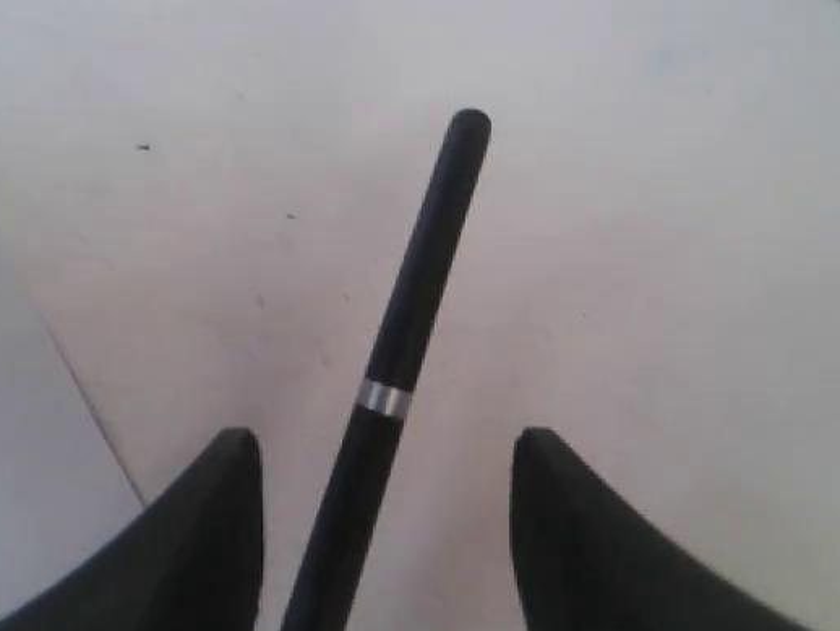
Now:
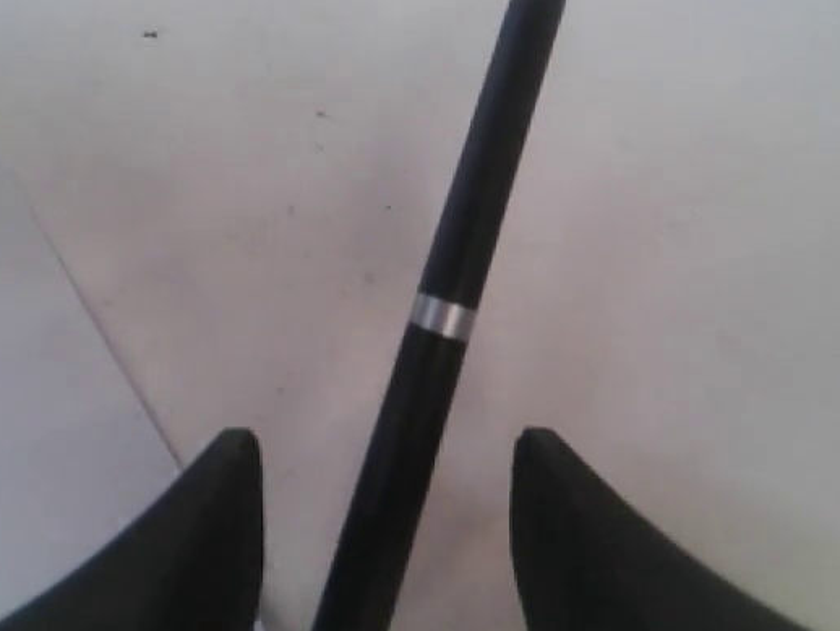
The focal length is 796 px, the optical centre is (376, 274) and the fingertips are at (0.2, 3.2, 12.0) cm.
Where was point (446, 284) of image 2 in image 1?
[388, 371]
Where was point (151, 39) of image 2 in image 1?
[143, 151]
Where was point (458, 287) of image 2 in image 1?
[397, 373]
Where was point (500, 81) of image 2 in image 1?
[434, 208]
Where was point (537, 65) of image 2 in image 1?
[465, 193]
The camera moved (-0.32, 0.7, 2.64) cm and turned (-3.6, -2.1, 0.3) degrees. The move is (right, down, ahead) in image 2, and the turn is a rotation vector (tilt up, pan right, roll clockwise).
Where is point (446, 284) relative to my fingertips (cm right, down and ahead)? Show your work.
Match in image 1: (388, 371)
Lens distortion: small
Corrected for the turn = (388, 371) rotated by (3.6, 2.1, -0.3) degrees = (417, 321)
Shift in y = 321 - 284 = 37 px
Pixels from centre = 321 - 274 = 47 px
Depth = (focal length * move down - pixels from centre * move ahead) / shift = (796 * 0.7 - 47 * 2.64) / 37 = (557.2 - 124.08) / 37 = 433.12 / 37 = 11.7 cm
Right of the camera = (x - centre x) * depth / focal length = (446 - 376) * 11.7 / 796 = 1.0 cm
Down from the camera = (y - centre y) * depth / focal length = (284 - 274) * 11.7 / 796 = 0.1 cm
Offset = (right, down, depth) - fingertips = (1.0, 0.1, 11.7) - (0.2, 3.2, 12.0) = (0.8, -3.1, -0.3) cm
Between the fingers? no
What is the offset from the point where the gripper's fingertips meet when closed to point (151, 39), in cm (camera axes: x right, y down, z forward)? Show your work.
Match in image 1: (143, 151)
Lens distortion: small
Corrected for the turn = (143, 151) rotated by (3.6, 2.1, -0.3) degrees = (171, 102)
Shift in y = 102 - 39 = 63 px
Pixels from centre = 102 - 274 = -172 px
Depth = (focal length * move down - pixels from centre * move ahead) / shift = (796 * 0.7 - (-172) * 2.64) / 63 = (557.2 - (-454.08)) / 63 = 1011.28 / 63 = 16.1 cm
Right of the camera = (x - centre x) * depth / focal length = (151 - 376) * 16.1 / 796 = -4.6 cm
Down from the camera = (y - centre y) * depth / focal length = (39 - 274) * 16.1 / 796 = -4.8 cm
Offset = (right, down, depth) - fingertips = (-4.6, -4.8, 16.1) - (0.2, 3.2, 12.0) = (-4.8, -8.0, 4.1) cm
Between the fingers? no
